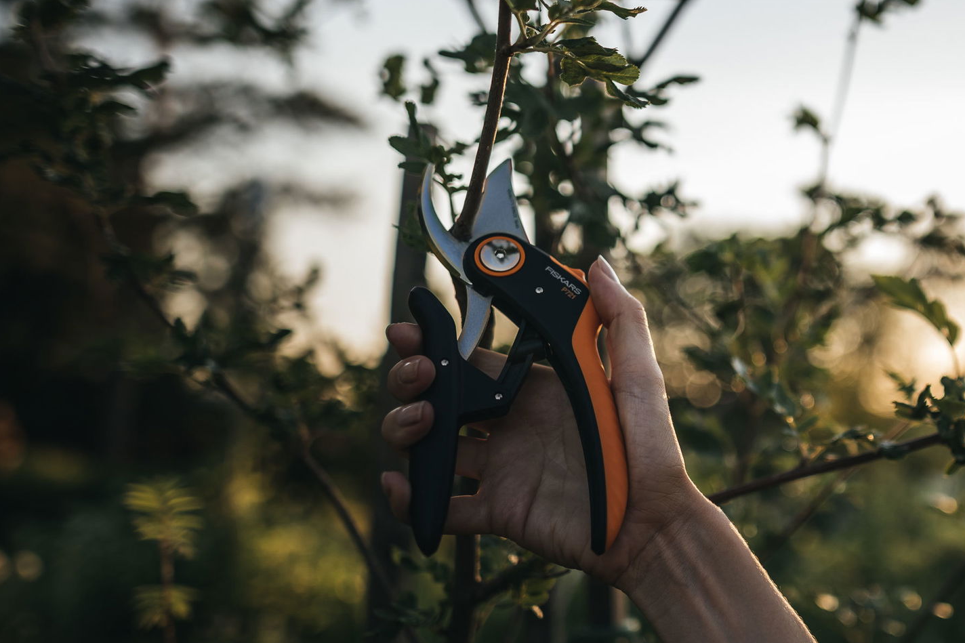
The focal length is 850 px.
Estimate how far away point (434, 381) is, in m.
0.429
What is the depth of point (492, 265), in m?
0.437
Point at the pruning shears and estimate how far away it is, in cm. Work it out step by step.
Position in the image: (539, 337)
Opposite edges: (493, 171), (593, 551)
Span in pixels = sqrt((593 - 493)^2 + (551 - 171)^2) = 393 px
Physical span: about 20.0 cm
Depth = focal length * physical span / span in pixels = 850 * 20.0 / 393 = 43.3 cm
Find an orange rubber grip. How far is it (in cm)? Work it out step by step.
Position in the image: (604, 414)
Opposite edges: (577, 271), (610, 546)
Span in pixels = sqrt((610 - 577)^2 + (546 - 271)^2) = 277 px
Physical span: about 13.6 cm
Depth = focal length * physical span / span in pixels = 850 * 13.6 / 277 = 41.7 cm
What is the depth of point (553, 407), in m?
0.479
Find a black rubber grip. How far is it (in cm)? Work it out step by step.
Position in the image: (445, 425)
Opposite edges: (428, 555), (439, 300)
Span in pixels = sqrt((439 - 428)^2 + (555 - 300)^2) = 255 px
Physical span: about 12.6 cm
Depth = focal length * physical span / span in pixels = 850 * 12.6 / 255 = 42.0 cm
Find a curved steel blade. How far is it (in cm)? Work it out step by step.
Position in the image: (456, 265)
Opposite edges: (423, 172), (478, 343)
Span in pixels = sqrt((478 - 423)^2 + (343 - 172)^2) = 180 px
Physical span: about 9.1 cm
Depth = focal length * physical span / span in pixels = 850 * 9.1 / 180 = 43.0 cm
